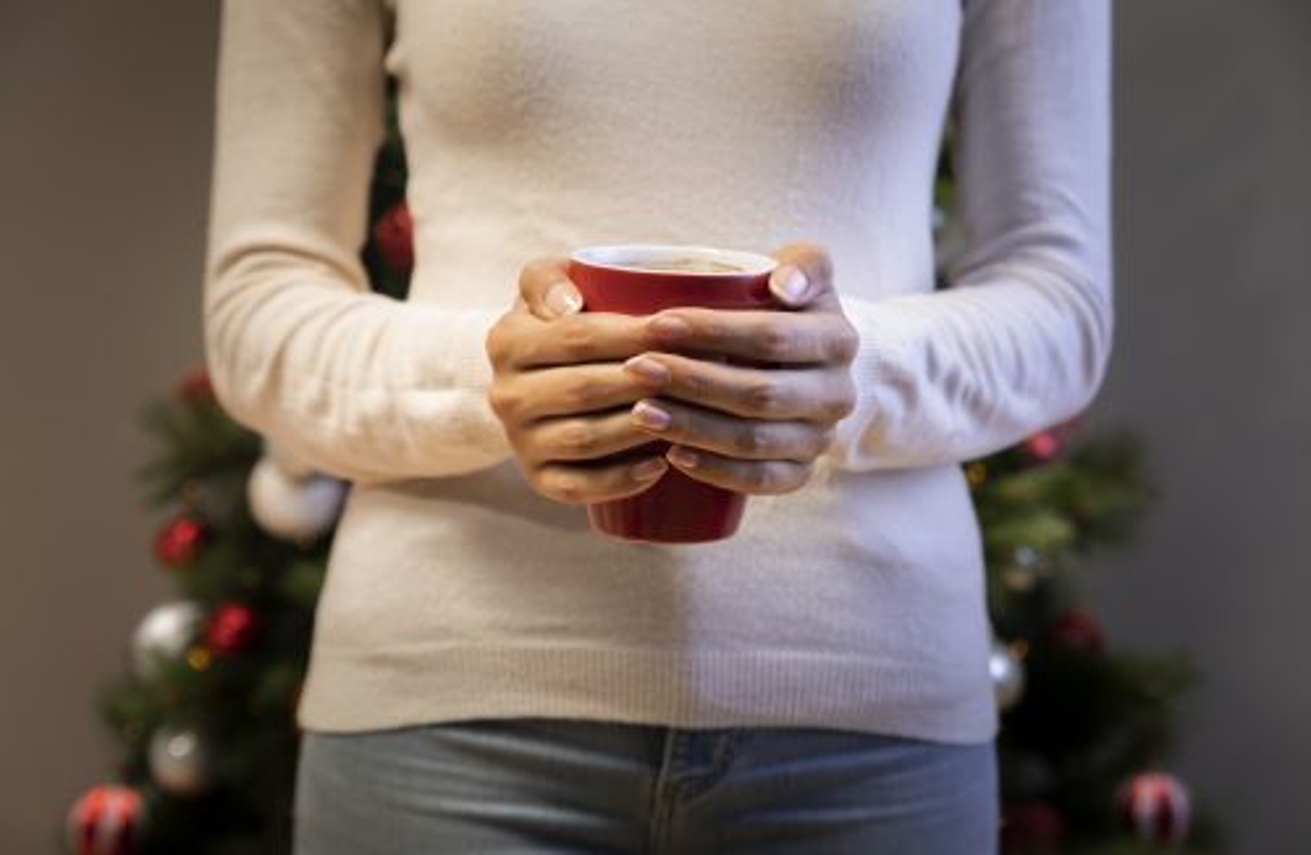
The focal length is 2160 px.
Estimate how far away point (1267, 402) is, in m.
1.748
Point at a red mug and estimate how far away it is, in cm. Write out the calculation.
Position in the image: (648, 297)
Edges: (669, 247), (672, 541)
Size in the image = √((672 − 669)² + (541 − 247)²) = 294 px
Physical size ≈ 10.6 cm
Depth = focal length × physical size / size in the image = 2160 × 10.6 / 294 = 77.9 cm
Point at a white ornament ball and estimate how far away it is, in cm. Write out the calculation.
Position in the image: (292, 502)
Edges: (247, 489), (339, 512)
Size in the image = √((339 − 247)² + (512 − 489)²) = 95 px
Physical size ≈ 6.4 cm
Depth = focal length × physical size / size in the image = 2160 × 6.4 / 95 = 145.5 cm
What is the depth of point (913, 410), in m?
0.880
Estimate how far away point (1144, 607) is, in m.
1.830
